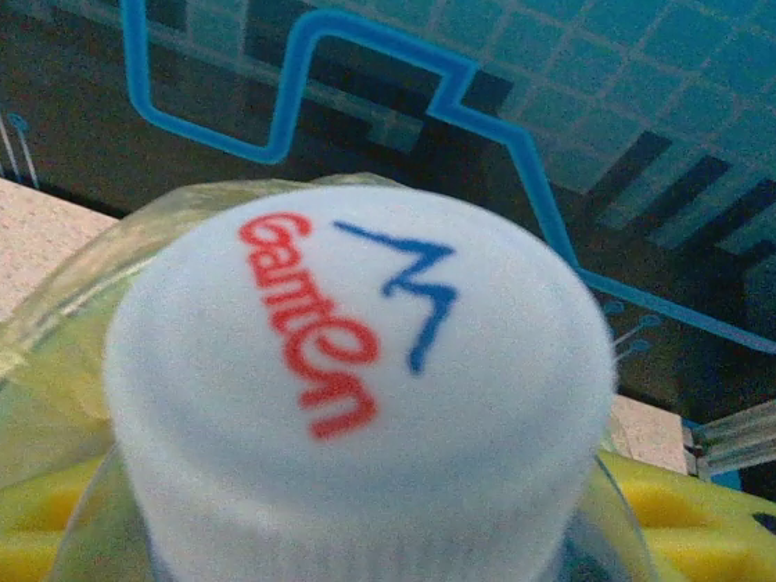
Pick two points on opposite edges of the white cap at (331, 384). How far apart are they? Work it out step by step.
Actual size ≈ 5.3 cm
Endpoints: (107, 384), (611, 384)
Size in the image = 611 - 107 = 504 px
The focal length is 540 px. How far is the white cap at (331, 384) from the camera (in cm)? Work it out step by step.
Distance = focal length * actual size / size in the image = 540 * 5.3 / 504 = 5.7 cm
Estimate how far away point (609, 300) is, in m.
0.479
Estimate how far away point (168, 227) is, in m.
0.227
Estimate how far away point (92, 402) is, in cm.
23.2
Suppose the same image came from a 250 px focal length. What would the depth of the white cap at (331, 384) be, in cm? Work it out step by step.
Distance = focal length * actual size / size in the image = 250 * 5.3 / 504 = 2.6 cm
